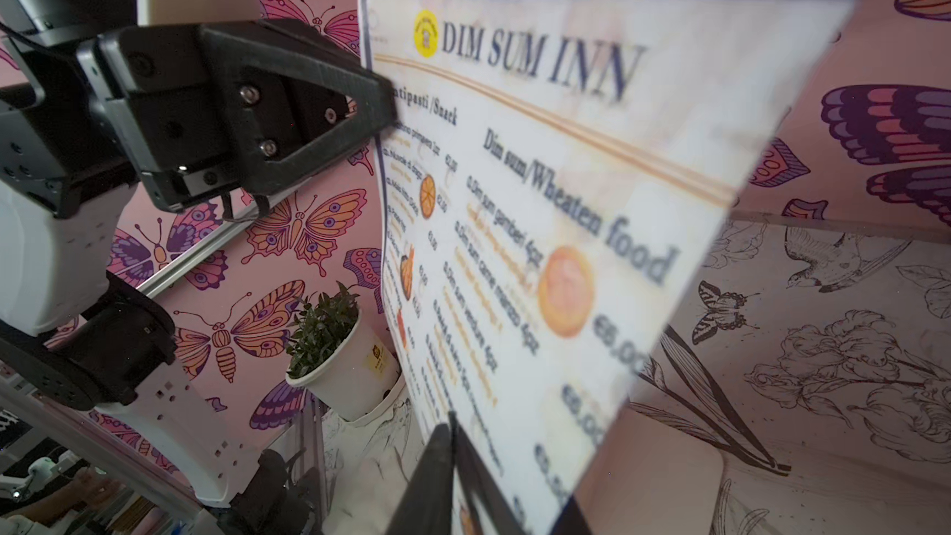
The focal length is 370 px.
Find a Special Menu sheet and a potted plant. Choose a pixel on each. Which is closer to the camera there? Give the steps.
Special Menu sheet: pixel (597, 86), depth: about 5.1 cm
Potted plant: pixel (344, 366), depth: about 63.6 cm
Compare the depths: 5.1 < 63.6
Answer: Special Menu sheet
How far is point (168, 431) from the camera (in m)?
0.41
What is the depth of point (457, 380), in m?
0.10
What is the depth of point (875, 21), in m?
0.34
